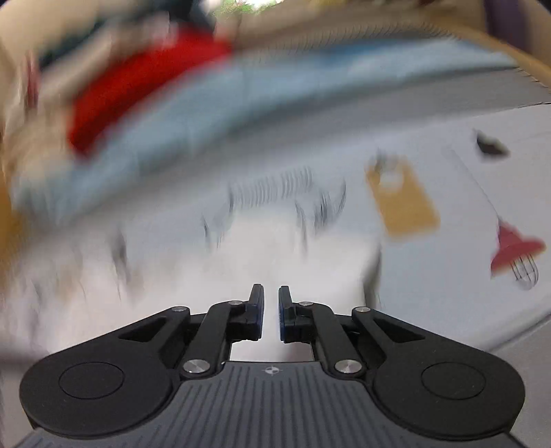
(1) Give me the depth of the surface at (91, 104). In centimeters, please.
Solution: 54.0 cm or so.
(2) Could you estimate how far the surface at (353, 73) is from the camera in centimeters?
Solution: I'd estimate 46.5 cm.
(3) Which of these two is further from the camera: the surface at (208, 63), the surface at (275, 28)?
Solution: I think the surface at (275, 28).
